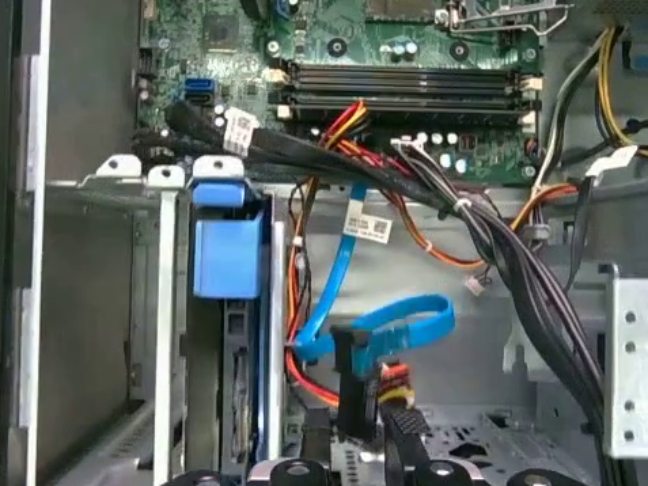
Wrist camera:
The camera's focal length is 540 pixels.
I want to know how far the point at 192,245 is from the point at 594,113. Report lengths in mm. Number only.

273

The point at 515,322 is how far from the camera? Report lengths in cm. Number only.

28.1

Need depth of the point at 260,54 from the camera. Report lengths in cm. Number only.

32.4

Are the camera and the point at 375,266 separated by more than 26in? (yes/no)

No.

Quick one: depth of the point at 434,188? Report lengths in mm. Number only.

267

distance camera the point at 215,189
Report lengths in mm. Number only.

181

